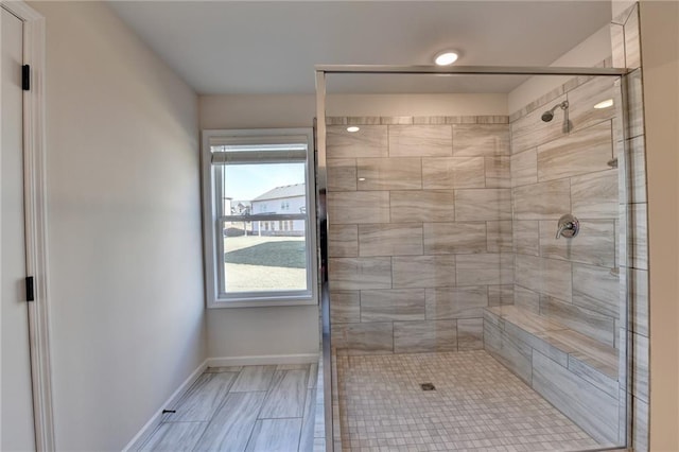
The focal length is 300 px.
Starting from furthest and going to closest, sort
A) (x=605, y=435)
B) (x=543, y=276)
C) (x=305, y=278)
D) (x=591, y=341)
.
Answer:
(x=305, y=278), (x=543, y=276), (x=591, y=341), (x=605, y=435)

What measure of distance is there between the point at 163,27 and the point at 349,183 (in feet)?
5.11

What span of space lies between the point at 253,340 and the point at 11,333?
70.5 inches

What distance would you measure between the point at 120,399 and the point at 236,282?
4.12 ft

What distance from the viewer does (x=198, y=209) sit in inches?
104

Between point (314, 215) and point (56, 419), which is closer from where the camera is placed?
point (56, 419)

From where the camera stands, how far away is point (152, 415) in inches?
73.8

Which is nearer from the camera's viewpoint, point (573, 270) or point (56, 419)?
point (56, 419)

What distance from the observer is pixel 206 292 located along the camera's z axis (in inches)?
105

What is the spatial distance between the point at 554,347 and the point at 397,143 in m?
1.79

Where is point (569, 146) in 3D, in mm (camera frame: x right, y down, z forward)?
(1570, -540, 2068)

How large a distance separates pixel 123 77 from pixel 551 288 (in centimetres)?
312

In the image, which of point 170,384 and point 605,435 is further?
point 170,384

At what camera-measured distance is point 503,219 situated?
101 inches

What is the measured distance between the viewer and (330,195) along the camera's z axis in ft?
8.16

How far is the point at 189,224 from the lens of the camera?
2.46 meters

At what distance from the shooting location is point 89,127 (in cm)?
145

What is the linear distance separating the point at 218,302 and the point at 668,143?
9.92 feet

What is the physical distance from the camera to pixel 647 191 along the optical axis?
1284 millimetres

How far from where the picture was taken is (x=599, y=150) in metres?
1.82

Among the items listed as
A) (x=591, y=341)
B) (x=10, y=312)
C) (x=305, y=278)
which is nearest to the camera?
(x=10, y=312)

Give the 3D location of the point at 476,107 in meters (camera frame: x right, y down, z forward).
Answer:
(1.18, -1.02, 2.60)

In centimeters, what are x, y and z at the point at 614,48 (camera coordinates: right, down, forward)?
(129, -83, 141)
